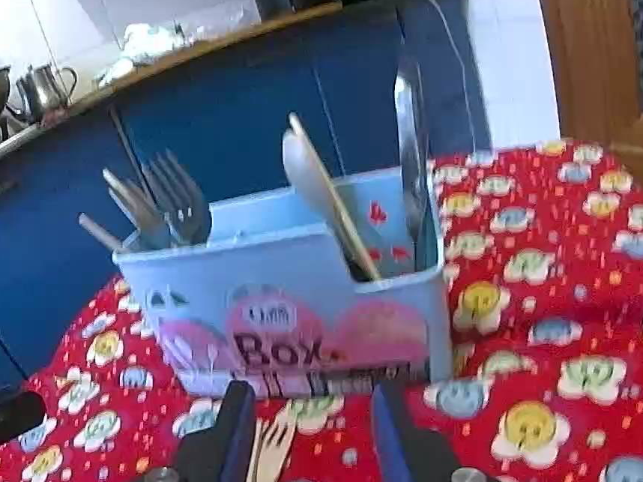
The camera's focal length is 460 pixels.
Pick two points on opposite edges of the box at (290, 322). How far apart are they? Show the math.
Real size ≈ 12.5 cm
Opposite edges: (271, 192), (301, 395)
Size in pixels = √((301 - 271)² + (395 - 192)²) = 205 px
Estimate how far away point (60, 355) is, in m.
0.416
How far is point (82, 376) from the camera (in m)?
0.376
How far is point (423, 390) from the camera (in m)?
0.248
